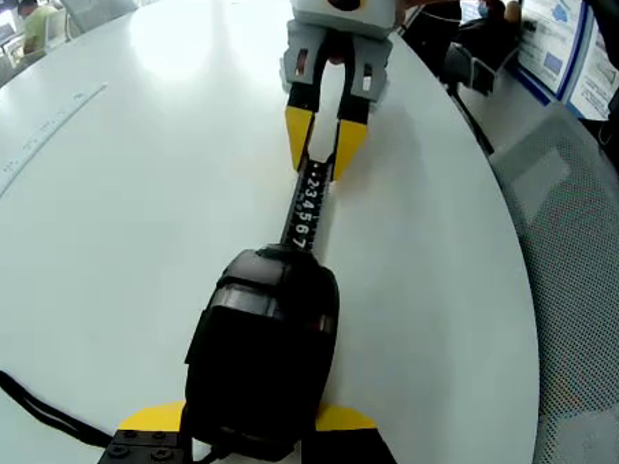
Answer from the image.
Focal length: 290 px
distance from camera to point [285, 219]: 21.5 centimetres
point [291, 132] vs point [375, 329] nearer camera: Point [375, 329]
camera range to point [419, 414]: 14.2 centimetres
